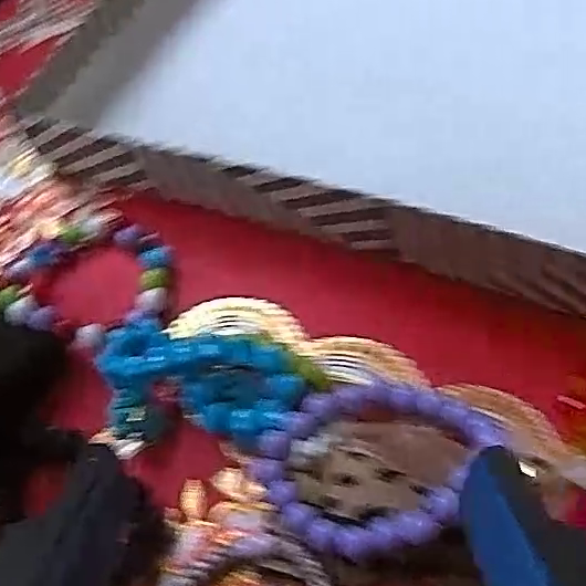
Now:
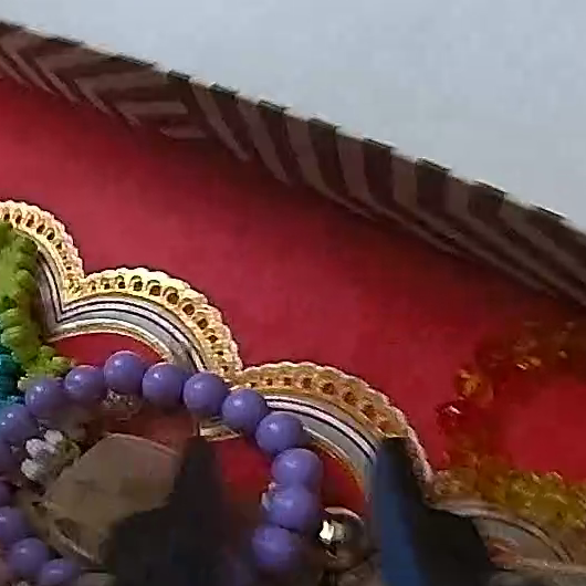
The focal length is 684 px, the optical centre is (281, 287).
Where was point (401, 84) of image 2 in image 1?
[505, 208]
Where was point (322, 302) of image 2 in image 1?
[473, 347]
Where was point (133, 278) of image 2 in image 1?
[340, 342]
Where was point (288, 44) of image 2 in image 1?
[424, 185]
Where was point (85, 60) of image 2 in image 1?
[313, 192]
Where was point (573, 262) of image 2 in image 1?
out of view
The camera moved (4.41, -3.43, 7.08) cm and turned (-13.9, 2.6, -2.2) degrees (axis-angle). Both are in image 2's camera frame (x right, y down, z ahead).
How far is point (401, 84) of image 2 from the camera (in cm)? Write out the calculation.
Same point in image 1: (505, 208)
Lens distortion: too large to triangulate
Depth ≈ 15.9 cm
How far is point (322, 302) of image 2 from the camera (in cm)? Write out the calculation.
Same point in image 1: (473, 347)
Lens distortion: too large to triangulate
Depth ≈ 14.6 cm
